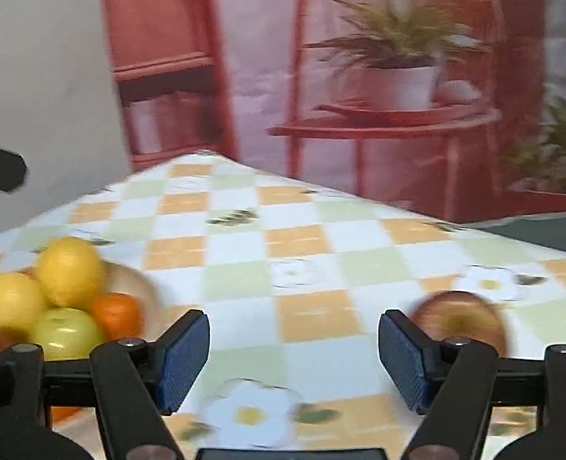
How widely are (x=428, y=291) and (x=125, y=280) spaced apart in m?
0.226

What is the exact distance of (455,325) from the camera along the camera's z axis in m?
0.228

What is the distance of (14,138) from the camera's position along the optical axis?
3.729 ft

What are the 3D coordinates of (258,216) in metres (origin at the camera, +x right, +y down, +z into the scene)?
(-0.024, -0.014, 0.481)

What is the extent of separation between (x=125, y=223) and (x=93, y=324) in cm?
22.9

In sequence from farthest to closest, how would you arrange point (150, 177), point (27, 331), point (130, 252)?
point (150, 177)
point (130, 252)
point (27, 331)

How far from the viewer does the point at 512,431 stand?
219 mm

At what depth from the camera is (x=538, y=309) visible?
1.003 ft

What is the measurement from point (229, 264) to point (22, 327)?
182 millimetres

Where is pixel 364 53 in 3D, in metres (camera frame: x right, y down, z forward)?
(0.146, -0.314, 0.812)

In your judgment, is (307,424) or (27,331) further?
(27,331)

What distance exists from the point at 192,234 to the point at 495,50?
0.702 metres

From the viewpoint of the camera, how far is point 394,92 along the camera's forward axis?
0.847 metres

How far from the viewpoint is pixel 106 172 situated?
1193mm

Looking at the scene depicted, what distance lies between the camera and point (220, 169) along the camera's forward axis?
61.4cm

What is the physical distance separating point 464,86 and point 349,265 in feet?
2.047

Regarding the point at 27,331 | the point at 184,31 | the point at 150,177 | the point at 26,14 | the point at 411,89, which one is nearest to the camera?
the point at 27,331

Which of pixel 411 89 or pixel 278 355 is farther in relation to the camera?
pixel 411 89

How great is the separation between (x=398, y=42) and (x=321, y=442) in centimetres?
74.9

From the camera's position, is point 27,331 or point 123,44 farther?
point 123,44

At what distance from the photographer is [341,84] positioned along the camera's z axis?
838 mm

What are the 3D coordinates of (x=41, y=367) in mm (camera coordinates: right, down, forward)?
(-48, 28, 85)

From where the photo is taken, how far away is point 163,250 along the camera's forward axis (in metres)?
0.431
